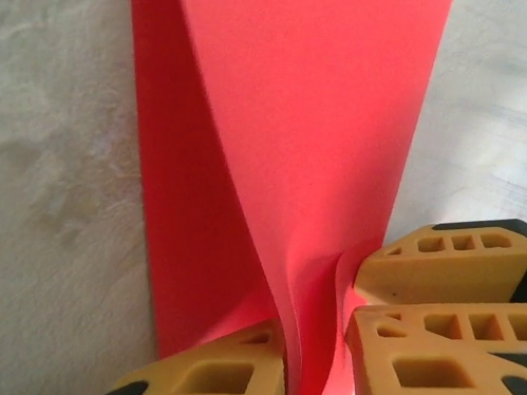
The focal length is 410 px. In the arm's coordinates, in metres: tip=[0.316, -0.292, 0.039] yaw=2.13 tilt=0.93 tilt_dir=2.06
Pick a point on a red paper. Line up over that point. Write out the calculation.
Red paper: at (286, 44)
Going straight down, the gripper lands at: (270, 299)
Gap right in the image ≈ 0.013 m
Gap up in the image ≈ 0.059 m
Image right, in the arm's axes = (cos(yaw), sin(yaw)) = (cos(2.13), sin(2.13)) = (-0.531, 0.848)
Image up, in the arm's axes = (-sin(yaw), cos(yaw)) = (-0.848, -0.531)
Move = gap right * image right + gap up * image up = 0.013 * (-0.531, 0.848) + 0.059 * (-0.848, -0.531) = (-0.057, -0.020) m
Goal = tip + move = (0.316, -0.292) + (-0.057, -0.020) = (0.259, -0.312) m
Distance to move = sqrt((-0.057)^2 + (-0.020)^2) = 0.060 m
Lined up before the move (within 0.02 m)? 0.060 >= 0.02, so no
